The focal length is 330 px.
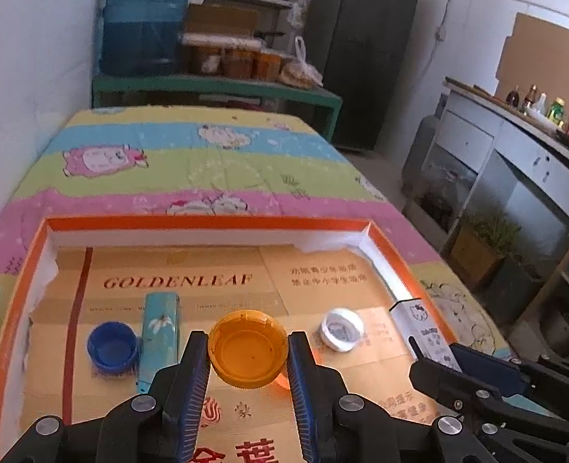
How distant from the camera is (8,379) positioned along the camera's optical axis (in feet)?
0.384

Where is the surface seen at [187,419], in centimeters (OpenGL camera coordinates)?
(-2.4, -4.8, -7.1)

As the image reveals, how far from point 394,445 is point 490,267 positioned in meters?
1.370

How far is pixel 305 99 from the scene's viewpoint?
1038 mm

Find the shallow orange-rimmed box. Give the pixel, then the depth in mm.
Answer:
(204, 223), 266 mm

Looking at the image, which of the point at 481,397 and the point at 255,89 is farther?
the point at 255,89

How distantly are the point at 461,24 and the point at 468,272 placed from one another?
164.4 centimetres

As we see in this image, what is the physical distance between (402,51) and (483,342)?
2258 millimetres

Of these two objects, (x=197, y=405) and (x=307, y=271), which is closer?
(x=197, y=405)

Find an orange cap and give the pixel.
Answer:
[247, 348]

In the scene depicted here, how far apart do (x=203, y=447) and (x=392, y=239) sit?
1.014 ft

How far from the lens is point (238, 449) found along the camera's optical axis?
0.147m

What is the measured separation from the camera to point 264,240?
294 millimetres

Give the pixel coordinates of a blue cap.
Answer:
(113,350)

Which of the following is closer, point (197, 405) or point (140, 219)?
point (197, 405)

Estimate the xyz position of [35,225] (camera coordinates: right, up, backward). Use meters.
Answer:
(-0.234, 0.010, -0.244)

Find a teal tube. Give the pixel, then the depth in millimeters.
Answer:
(159, 328), 179 millimeters

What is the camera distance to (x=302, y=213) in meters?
0.370

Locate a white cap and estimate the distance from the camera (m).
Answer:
(342, 329), 0.222 m

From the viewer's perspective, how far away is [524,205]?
1266 mm

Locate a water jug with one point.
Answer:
(146, 21)

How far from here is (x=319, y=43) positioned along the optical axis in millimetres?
1858

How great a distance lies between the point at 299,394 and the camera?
0.090 meters
